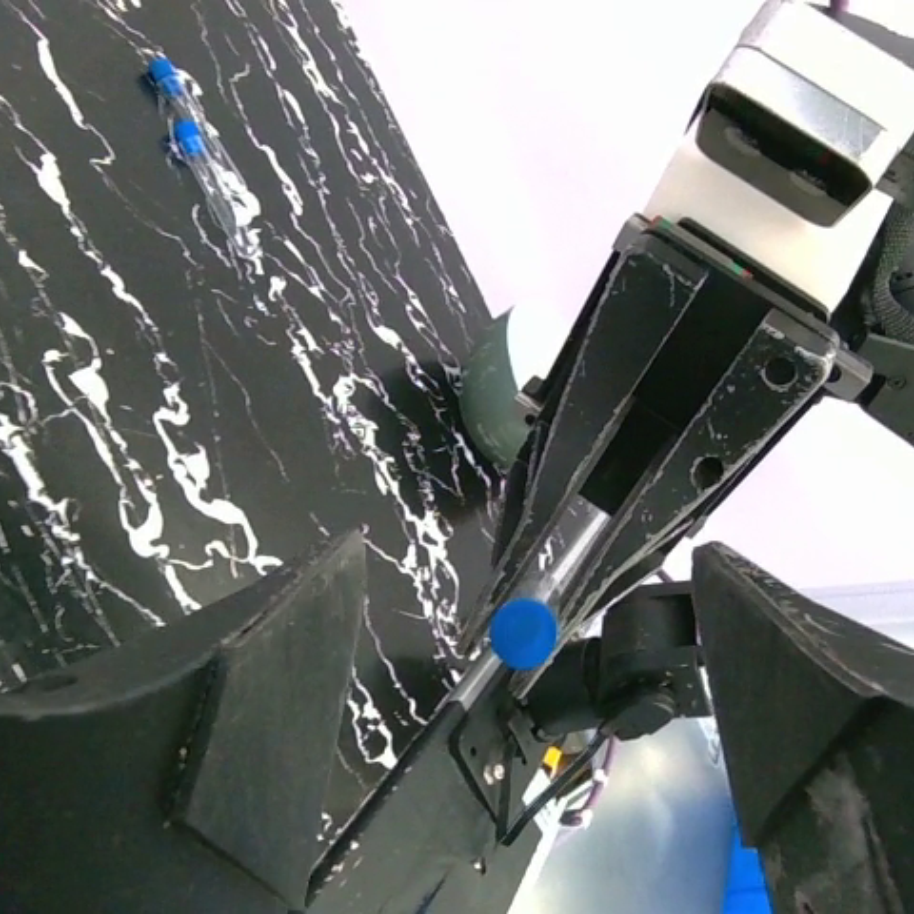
How far off are the gripper fingertips from the blue cap at (522, 627), in cm? Reply in plain English.
Straight-line range from the fingertips to the blue cap at (522, 627): 1.4 cm.
